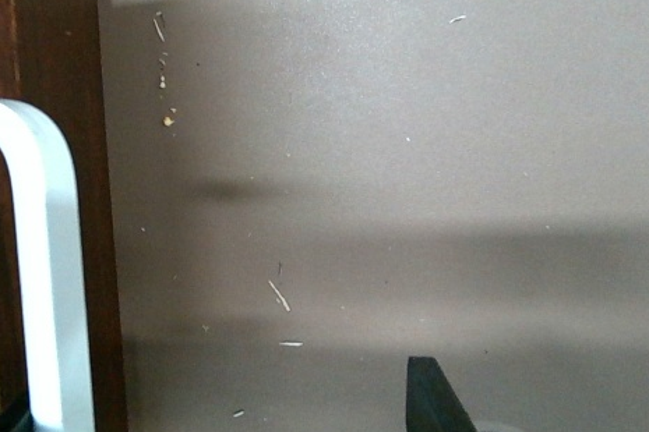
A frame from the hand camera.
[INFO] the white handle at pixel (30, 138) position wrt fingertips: Left: 4.3 centimetres / up: 7.2 centimetres / back: 4.6 centimetres.
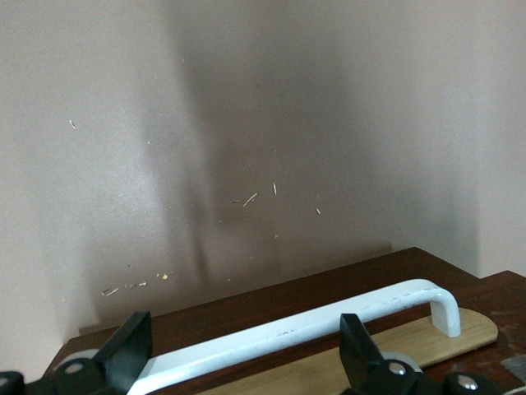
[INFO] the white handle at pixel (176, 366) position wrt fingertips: Left: 3.2 centimetres / down: 1.4 centimetres / back: 1.7 centimetres.
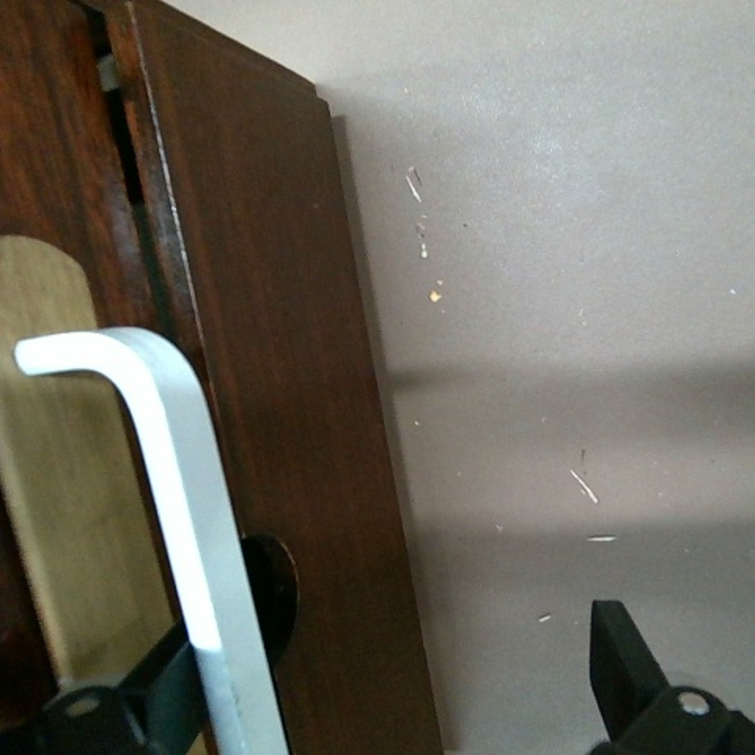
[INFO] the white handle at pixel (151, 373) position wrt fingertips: Left: 4.6 centimetres / up: 6.8 centimetres / back: 4.4 centimetres.
